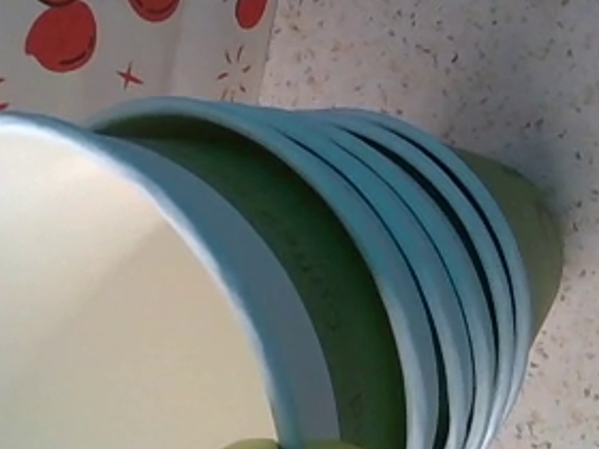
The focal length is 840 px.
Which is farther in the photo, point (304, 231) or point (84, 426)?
point (84, 426)

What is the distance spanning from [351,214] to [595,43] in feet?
0.594

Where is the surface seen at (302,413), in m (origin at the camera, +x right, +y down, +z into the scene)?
(0.000, 0.020, 0.091)

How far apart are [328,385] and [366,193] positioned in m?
0.042

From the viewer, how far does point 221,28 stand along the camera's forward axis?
29.8cm

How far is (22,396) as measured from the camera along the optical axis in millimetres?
153

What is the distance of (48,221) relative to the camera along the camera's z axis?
14.3 cm

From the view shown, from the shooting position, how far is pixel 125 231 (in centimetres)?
15.6

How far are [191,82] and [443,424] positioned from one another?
18.2 cm

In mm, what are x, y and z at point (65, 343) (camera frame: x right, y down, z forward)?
(-44, 22, 158)

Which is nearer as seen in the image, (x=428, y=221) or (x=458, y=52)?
(x=428, y=221)

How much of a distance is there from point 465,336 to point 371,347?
0.125 feet

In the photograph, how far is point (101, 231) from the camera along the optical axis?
0.152 meters

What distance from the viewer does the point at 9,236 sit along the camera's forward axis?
0.141m

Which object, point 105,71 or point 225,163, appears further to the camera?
point 105,71

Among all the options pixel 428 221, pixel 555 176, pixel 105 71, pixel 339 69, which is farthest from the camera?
pixel 339 69

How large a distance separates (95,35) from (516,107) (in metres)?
0.141

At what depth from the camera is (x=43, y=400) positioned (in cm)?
15.6

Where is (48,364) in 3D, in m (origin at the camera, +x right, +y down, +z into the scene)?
(-0.047, 0.026, 0.156)

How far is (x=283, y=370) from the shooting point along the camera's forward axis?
0.090m

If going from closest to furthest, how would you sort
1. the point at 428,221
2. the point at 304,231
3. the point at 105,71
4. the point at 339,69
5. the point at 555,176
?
1. the point at 304,231
2. the point at 428,221
3. the point at 105,71
4. the point at 555,176
5. the point at 339,69

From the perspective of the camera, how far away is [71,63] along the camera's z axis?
0.787ft
